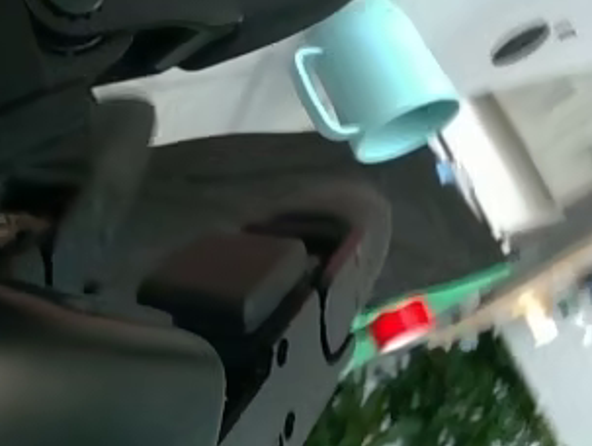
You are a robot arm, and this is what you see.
Looking at the spot at column 391, row 51 and the spot at column 188, row 180, what sits nearer the lens is the spot at column 391, row 51.
The estimated depth of the spot at column 587, row 67 from the camera is 0.888 meters.
The spot at column 141, row 10 lies at roughly 0.088 meters from the camera.
